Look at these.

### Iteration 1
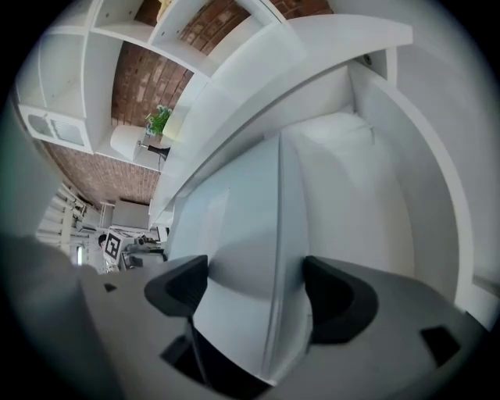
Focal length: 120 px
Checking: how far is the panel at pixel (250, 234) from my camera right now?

approx. 8.6 centimetres


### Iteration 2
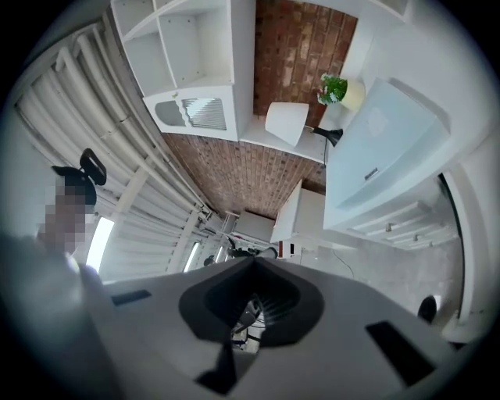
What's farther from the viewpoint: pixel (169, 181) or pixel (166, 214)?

pixel (166, 214)

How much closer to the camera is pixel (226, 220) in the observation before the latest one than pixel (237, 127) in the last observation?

44.7 centimetres

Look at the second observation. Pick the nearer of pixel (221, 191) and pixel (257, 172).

pixel (257, 172)

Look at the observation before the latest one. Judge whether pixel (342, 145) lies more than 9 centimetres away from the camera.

yes

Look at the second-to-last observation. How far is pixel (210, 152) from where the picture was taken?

approx. 13.3 centimetres

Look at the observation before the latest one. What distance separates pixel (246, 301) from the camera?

approx. 6.1 centimetres

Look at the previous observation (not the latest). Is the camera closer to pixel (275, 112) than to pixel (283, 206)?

no

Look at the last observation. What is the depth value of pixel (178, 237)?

approx. 270.2 centimetres

